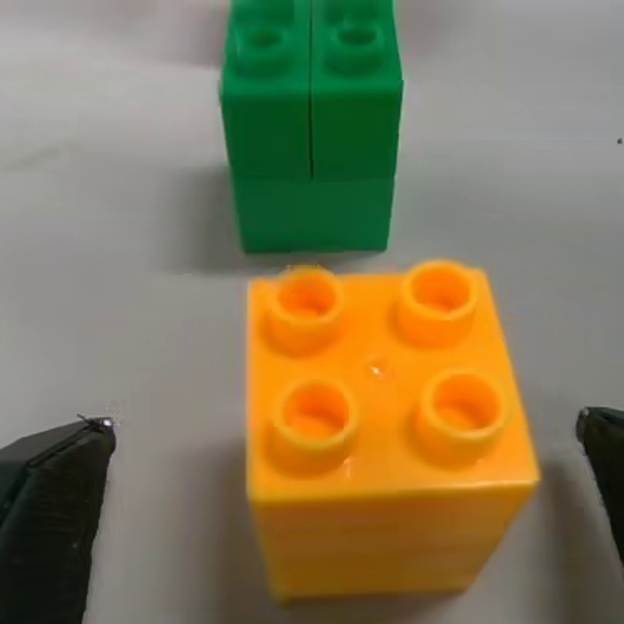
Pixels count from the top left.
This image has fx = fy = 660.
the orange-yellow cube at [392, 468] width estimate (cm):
3
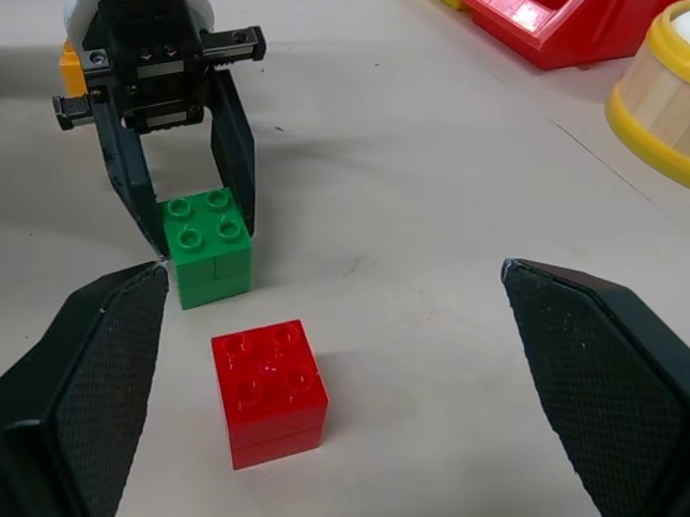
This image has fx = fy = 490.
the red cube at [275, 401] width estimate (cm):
3
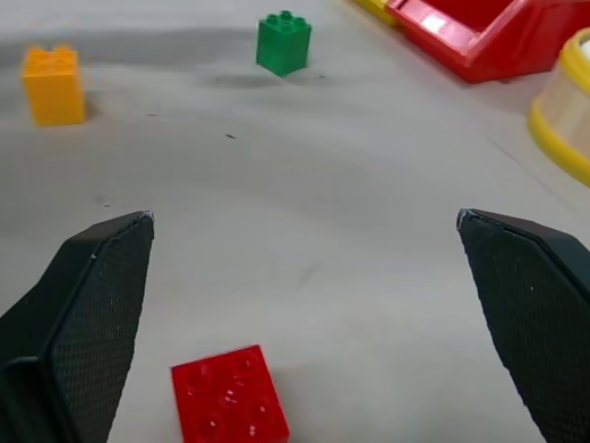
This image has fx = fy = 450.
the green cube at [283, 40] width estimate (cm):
4
